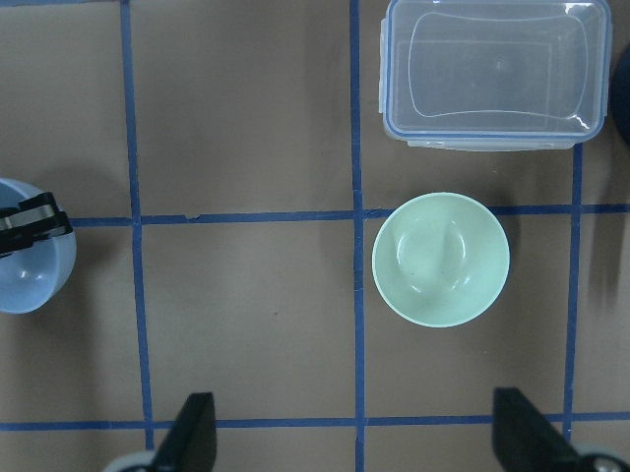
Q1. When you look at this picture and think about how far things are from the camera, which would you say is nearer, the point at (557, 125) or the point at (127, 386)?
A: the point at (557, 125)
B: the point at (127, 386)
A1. A

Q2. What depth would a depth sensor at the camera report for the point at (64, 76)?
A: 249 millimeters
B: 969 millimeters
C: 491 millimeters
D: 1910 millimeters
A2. C

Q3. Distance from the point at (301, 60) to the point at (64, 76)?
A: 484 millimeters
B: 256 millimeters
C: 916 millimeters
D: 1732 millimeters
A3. B

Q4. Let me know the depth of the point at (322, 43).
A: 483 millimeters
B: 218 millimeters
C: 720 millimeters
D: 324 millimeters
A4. A

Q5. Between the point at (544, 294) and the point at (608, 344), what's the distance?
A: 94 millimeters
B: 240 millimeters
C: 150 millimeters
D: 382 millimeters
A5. A

